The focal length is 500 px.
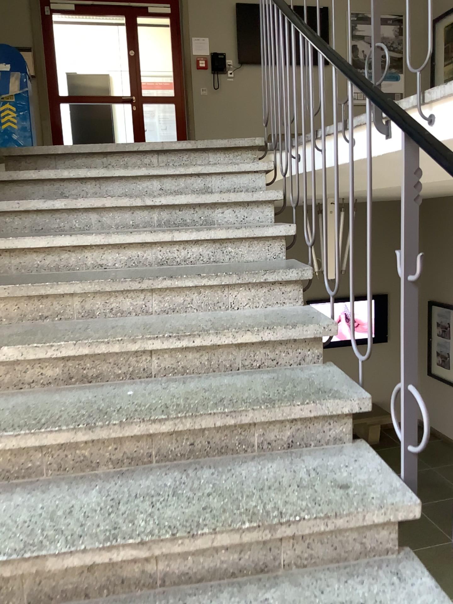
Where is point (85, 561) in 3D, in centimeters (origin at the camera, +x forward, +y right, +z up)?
(114, -32, -60)

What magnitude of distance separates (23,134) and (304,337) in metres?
3.88

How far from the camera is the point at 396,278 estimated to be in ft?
4.84

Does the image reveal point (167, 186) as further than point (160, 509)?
Yes

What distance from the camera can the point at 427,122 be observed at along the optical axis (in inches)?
79.4

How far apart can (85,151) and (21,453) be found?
7.27 ft

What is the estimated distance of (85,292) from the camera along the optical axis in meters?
2.02

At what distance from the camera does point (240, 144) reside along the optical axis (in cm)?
297

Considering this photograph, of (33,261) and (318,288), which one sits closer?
(318,288)

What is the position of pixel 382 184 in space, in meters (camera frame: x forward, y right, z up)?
(2.68, 0.84, 0.59)

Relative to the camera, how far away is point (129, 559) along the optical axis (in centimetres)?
115

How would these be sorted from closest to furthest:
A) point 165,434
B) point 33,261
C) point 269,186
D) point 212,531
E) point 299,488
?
point 212,531, point 299,488, point 165,434, point 33,261, point 269,186

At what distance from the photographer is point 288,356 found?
5.82 ft

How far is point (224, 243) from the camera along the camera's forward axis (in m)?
2.28

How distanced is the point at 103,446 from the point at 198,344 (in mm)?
455

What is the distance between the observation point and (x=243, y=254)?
2.22m

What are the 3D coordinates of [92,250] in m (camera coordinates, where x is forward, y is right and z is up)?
(2.27, -0.60, 0.20)

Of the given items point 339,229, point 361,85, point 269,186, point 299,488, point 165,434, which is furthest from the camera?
point 269,186

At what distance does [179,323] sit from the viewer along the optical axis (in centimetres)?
177

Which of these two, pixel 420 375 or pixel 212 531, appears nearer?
pixel 212 531

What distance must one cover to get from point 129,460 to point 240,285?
0.84 metres

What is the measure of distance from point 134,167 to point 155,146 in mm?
251

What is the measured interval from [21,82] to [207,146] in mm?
2551
